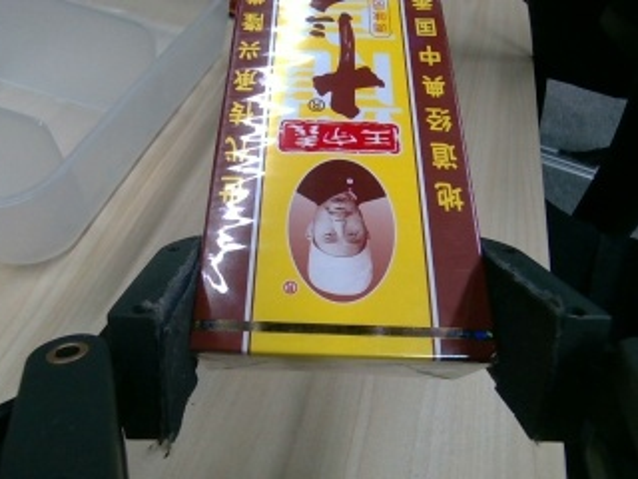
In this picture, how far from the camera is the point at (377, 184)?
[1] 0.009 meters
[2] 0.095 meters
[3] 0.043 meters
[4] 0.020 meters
[2]
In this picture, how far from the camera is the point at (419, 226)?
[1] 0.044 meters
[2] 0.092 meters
[2]
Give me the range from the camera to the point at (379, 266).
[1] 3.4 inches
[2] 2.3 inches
[1]
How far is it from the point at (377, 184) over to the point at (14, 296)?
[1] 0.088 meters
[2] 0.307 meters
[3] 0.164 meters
[3]
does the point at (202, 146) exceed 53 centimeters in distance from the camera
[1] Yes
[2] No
[2]
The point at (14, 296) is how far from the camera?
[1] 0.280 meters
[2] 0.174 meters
[2]
